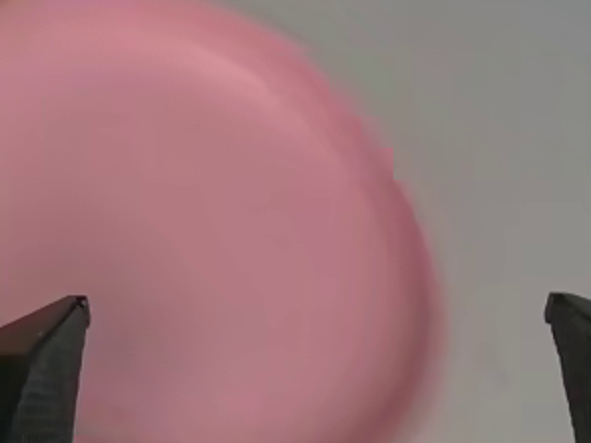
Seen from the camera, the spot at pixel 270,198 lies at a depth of 27.7 cm.
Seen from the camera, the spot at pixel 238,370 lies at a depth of 23.6 cm.
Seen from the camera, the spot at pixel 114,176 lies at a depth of 24.7 cm.
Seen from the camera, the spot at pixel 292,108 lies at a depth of 30.8 cm.
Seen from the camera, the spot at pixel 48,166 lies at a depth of 23.6 cm.
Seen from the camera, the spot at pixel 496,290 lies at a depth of 32.2 cm.
